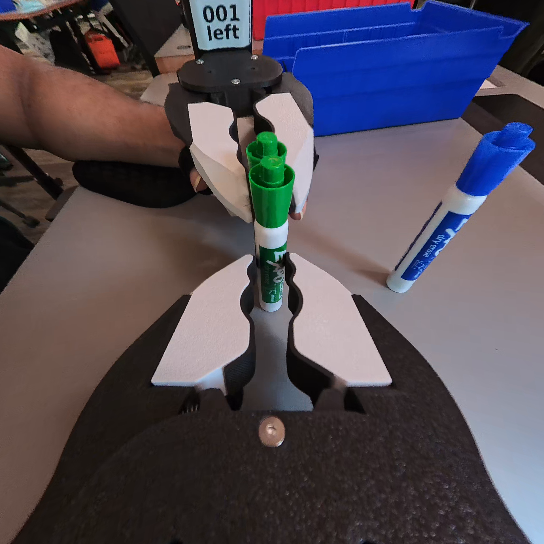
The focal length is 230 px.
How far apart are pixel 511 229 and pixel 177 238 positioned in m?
0.33

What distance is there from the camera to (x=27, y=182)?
169.3 centimetres

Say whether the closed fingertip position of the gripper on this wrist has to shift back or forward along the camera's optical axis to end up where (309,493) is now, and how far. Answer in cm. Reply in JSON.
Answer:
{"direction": "back", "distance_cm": 10.3}

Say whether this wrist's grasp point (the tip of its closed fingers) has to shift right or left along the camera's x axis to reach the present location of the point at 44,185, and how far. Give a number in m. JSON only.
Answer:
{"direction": "left", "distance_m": 0.602}

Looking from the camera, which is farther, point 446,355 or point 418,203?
point 418,203

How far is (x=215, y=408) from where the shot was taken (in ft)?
0.19

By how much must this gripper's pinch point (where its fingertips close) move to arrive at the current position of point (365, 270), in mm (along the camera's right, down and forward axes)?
(84, 7, 59)

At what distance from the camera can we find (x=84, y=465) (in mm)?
48

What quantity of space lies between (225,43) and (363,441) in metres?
0.24

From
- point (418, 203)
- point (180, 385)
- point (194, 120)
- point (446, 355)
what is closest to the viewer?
point (180, 385)

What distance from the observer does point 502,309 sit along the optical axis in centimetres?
17.7

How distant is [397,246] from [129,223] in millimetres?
282

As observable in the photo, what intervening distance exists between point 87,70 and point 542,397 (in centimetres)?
474.8

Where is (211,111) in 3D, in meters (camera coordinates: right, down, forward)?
(-0.037, -0.099, 0.141)

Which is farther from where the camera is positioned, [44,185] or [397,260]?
[44,185]

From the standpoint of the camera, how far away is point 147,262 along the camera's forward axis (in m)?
0.22

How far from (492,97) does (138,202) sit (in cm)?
59.9

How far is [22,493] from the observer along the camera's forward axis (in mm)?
128

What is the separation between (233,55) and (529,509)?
12.98 inches

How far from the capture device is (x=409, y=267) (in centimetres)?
16.5

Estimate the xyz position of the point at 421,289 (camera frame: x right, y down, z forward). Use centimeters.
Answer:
(12.4, 1.5, 19.0)

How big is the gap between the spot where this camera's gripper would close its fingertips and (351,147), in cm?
26.9

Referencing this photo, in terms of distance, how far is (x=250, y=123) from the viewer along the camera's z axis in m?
0.17

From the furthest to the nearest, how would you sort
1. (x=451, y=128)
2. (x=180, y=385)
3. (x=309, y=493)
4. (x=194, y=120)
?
(x=451, y=128) > (x=194, y=120) > (x=180, y=385) > (x=309, y=493)

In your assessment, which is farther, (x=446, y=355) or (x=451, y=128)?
(x=451, y=128)

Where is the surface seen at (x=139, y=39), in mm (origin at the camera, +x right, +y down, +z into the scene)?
(-425, -747, 733)

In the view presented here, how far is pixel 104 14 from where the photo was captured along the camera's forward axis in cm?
310.0
